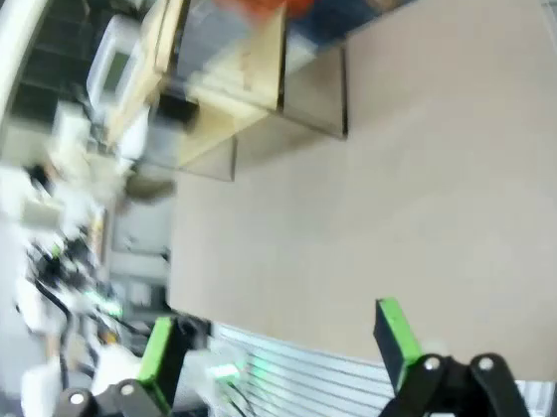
Depth of the spot at pixel <410, 100> from the viewer?
Looks like 525mm.

When you look at this picture and think about how far things are from the camera, which would you say is nearer, the spot at pixel <50, 138> or the spot at pixel <8, 334>?
The spot at pixel <8, 334> is closer to the camera.

Depth of the spot at pixel <548, 58> from the viewer?
Looks like 342mm.

